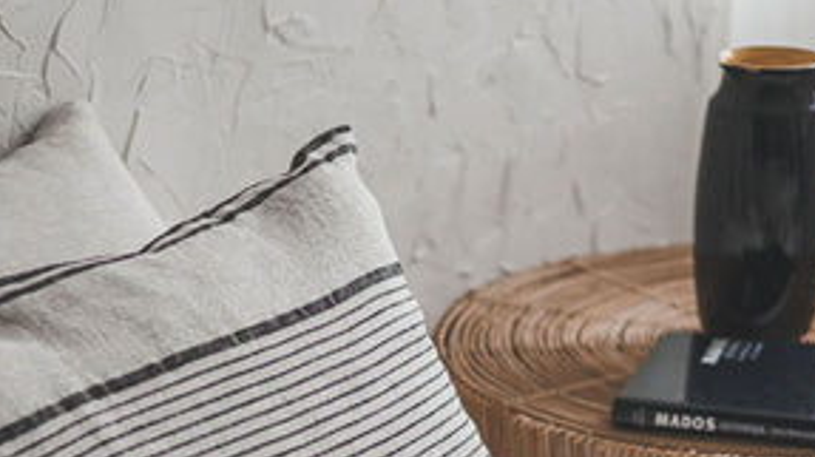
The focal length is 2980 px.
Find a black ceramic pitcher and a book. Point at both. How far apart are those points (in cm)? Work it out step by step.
Black ceramic pitcher: at (770, 191), depth ~ 212.4 cm
Book: at (785, 393), depth ~ 204.7 cm
Offset across the image ~ 14.9 cm
Depth offset = 212.4 - 204.7 = 7.7 cm
Straight-line distance = sqrt(offset across the image**2 + depth offset**2) = sqrt(14.9**2 + 7.7**2) = 16.8 cm
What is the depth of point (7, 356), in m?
1.60
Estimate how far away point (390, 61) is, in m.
2.19
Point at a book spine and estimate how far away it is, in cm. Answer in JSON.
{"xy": [768, 430], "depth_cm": 201.9}
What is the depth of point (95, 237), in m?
1.80
